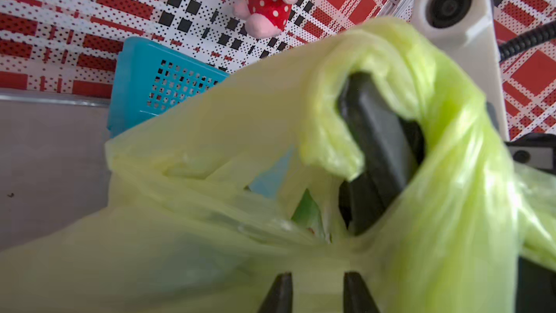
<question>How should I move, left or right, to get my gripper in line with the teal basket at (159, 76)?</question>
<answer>Left.</answer>
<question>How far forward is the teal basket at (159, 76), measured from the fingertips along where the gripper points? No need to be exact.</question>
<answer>35 centimetres.</answer>
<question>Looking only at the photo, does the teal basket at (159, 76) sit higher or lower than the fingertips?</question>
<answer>Higher.</answer>
